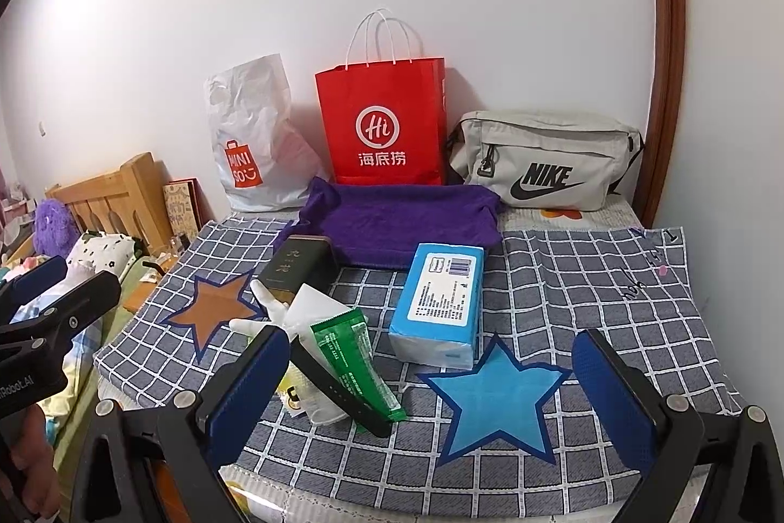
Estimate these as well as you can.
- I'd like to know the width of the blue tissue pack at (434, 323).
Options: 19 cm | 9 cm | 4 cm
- 9 cm
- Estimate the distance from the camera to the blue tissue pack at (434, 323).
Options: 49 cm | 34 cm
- 34 cm
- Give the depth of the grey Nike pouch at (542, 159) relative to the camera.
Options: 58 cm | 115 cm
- 58 cm
